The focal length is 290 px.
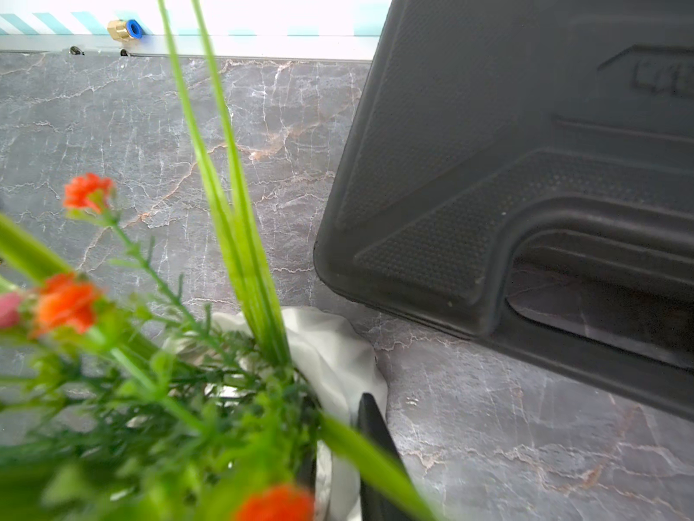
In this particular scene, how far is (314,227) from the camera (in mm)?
180

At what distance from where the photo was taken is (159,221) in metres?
0.21

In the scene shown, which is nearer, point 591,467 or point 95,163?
point 591,467

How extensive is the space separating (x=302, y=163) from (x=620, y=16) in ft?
0.50

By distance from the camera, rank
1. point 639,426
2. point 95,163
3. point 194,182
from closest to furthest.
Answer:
point 639,426
point 194,182
point 95,163

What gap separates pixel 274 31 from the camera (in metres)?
0.23

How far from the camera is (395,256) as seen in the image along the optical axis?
9.9 centimetres

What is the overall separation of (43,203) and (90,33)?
0.567 ft

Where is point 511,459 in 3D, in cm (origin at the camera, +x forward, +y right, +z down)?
(13.9, 7.6, 8.6)

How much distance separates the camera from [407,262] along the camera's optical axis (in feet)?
0.32

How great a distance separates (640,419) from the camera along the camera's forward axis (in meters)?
0.13

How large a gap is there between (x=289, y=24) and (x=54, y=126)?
23.9 cm

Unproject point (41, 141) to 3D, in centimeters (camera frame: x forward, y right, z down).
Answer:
(26.1, -28.5, -10.3)

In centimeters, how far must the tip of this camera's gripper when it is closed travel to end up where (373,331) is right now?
6.8

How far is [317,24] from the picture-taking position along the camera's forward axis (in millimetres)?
214

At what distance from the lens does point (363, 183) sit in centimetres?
10.6

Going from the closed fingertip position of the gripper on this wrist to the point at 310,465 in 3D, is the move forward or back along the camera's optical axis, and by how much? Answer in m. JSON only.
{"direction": "back", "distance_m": 0.019}

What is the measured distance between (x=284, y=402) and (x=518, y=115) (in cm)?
11.4

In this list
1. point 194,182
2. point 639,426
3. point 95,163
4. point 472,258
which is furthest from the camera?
point 95,163

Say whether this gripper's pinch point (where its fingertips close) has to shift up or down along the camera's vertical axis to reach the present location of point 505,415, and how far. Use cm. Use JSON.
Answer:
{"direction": "down", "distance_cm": 2.0}

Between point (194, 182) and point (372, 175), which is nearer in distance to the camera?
point (372, 175)

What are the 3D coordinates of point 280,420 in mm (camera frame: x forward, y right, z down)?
(80, -18, 40)

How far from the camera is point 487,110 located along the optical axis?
0.330 feet

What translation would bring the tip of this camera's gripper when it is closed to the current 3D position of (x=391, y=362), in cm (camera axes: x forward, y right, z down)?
(6.0, 2.6, 0.2)

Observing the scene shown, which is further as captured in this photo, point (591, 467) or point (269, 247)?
point (269, 247)

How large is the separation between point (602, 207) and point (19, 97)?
475mm

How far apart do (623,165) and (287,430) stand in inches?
4.75
